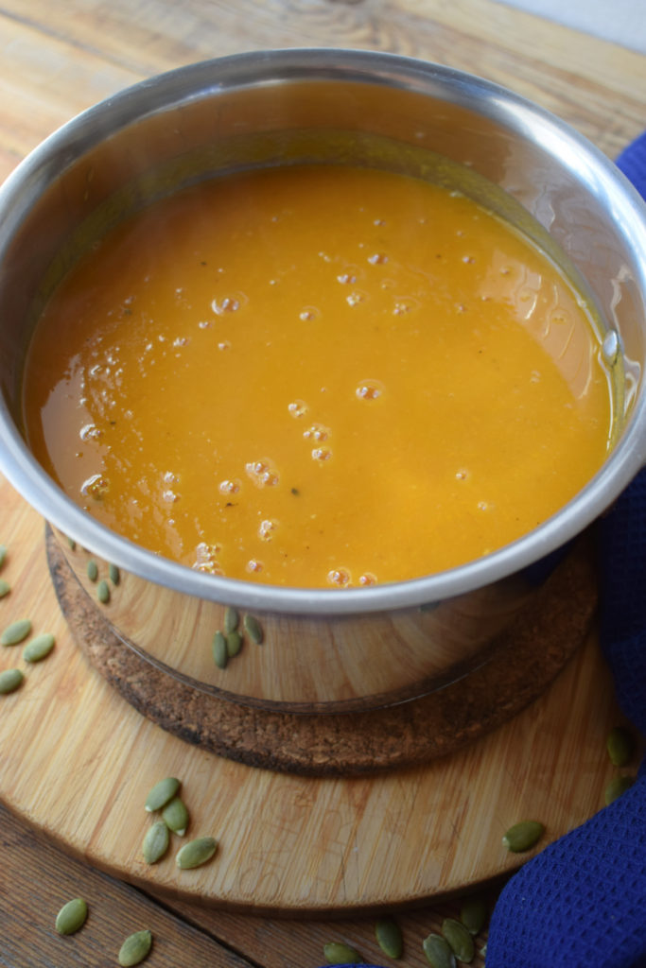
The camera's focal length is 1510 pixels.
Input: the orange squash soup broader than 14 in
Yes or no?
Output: No.
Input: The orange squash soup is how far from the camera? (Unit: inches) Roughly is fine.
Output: ~19 in.
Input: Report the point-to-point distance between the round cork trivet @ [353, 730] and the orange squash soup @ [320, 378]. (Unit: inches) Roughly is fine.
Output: ~4 in.
